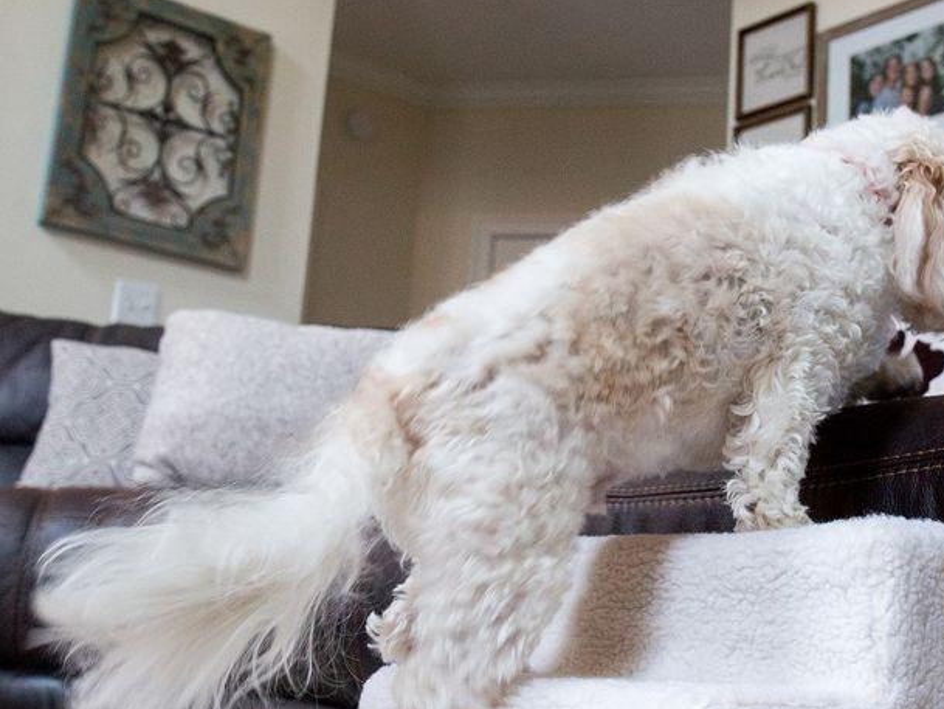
Input: i need the depth for the white dog at (532, 444)
A rough figure will do.
Output: 1.5 m
Input: Say which is nearer to the lens: the white throw pillow at (242, 396) or the framed photo on wall at (775, 62).
Output: the white throw pillow
